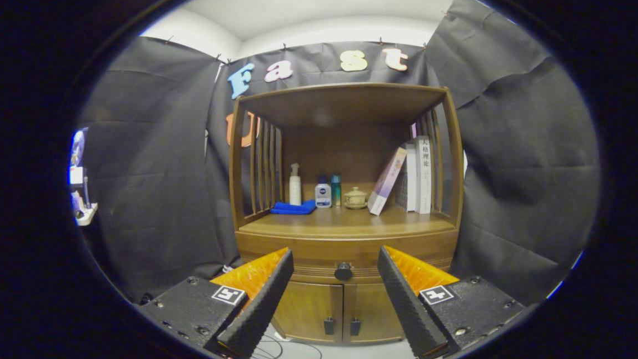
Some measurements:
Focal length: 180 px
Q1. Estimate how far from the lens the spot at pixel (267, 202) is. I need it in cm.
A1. 59.7

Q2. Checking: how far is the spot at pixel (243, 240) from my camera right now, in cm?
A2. 39.3

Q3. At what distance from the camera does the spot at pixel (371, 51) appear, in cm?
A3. 102.6

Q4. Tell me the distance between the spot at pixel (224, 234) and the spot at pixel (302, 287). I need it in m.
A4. 1.023

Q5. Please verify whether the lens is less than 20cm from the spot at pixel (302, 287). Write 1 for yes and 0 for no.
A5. 0

